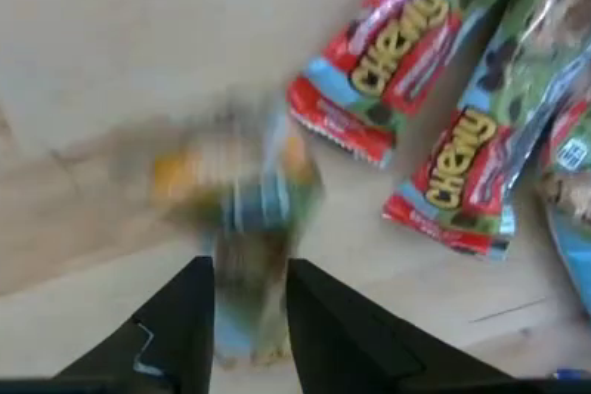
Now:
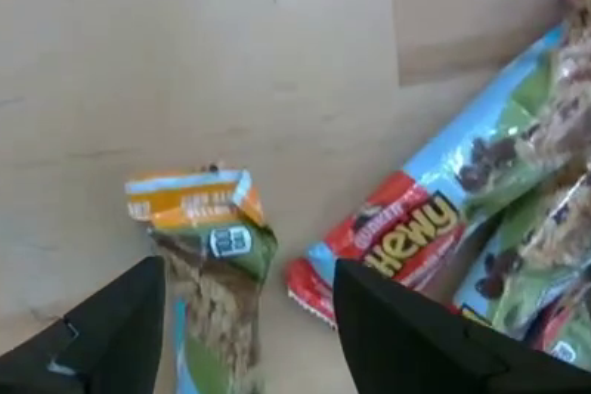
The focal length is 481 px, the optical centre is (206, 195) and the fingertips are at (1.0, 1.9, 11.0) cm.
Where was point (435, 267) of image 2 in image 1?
[431, 65]
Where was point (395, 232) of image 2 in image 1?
[387, 31]
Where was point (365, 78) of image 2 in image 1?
out of view
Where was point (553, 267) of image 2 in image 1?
[555, 51]
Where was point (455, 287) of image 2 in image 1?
[459, 92]
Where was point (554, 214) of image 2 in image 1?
out of view
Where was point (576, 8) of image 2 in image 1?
out of view
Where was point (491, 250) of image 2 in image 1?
[492, 46]
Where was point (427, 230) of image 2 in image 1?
[419, 23]
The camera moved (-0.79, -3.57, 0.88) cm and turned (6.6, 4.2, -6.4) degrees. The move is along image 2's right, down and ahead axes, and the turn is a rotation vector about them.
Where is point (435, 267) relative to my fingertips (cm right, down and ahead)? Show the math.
Match in image 1: (431, 65)
Lens distortion: small
Without the rotation = (431, 65) rotated by (-6.6, -4.2, 6.4) degrees = (395, 148)
Parallax in y = 148 − 267 = -119 px
Pixels from centre = 148 − 195 = -47 px
Depth = (focal length × move down − pixels from centre × move ahead) ÷ parallax = (481 × (-3.57) − (-47) × 0.88) ÷ (-119) = (-1717.17 − (-41.36)) ÷ (-119) = -1675.81 ÷ (-119) = 14.1 cm
Right of the camera = (x − centre x) × depth ÷ focal length = (435 − 206) × 14.1 ÷ 481 = 6.7 cm
Down from the camera = (y − centre y) × depth ÷ focal length = (267 − 195) × 14.1 ÷ 481 = 2.1 cm
Offset = (right, down, depth) − fingertips = (6.7, 2.1, 14.1) − (1.0, 1.9, 11.0) = (5.7, 0.2, 3.1) cm
Would the fingertips close on that exact spot? no
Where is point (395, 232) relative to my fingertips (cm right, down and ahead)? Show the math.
Match in image 1: (387, 31)
Lens distortion: small
Without the rotation = (387, 31) rotated by (-6.6, -4.2, 6.4) degrees = (356, 112)
Parallax in y = 112 − 232 = -120 px
Pixels from centre = 112 − 195 = -83 px
Depth = (focal length × move down − pixels from centre × move ahead) ÷ parallax = (481 × (-3.57) − (-83) × 0.88) ÷ (-120) = (-1717.17 − (-73.04)) ÷ (-120) = -1644.13 ÷ (-120) = 13.7 cm
Right of the camera = (x − centre x) × depth ÷ focal length = (395 − 206) × 13.7 ÷ 481 = 5.4 cm
Down from the camera = (y − centre y) × depth ÷ focal length = (232 − 195) × 13.7 ÷ 481 = 1.1 cm
Offset = (right, down, depth) − fingertips = (5.4, 1.1, 13.7) − (1.0, 1.9, 11.0) = (4.4, -0.8, 2.7) cm
Would the fingertips close on that exact spot? no
